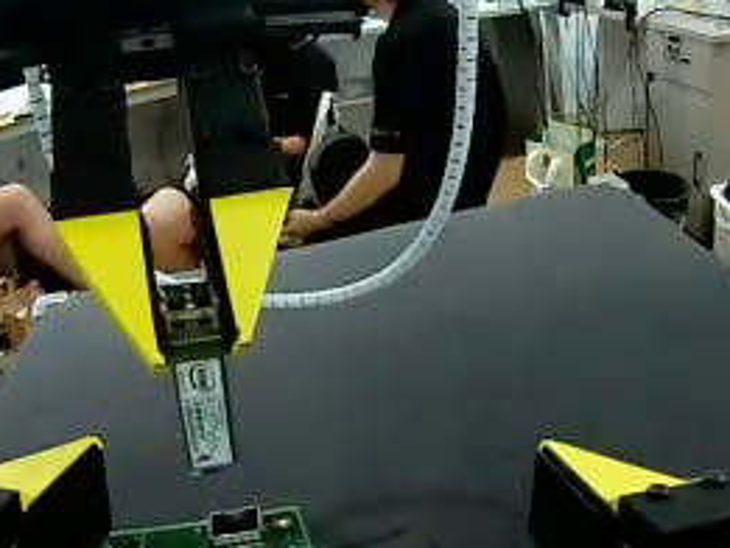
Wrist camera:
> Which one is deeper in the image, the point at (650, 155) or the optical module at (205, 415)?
The point at (650, 155)
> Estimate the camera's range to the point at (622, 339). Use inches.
17.0in
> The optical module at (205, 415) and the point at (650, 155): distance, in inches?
87.0in
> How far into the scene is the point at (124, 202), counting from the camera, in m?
0.129m
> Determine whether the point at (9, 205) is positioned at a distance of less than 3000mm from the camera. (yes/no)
Yes
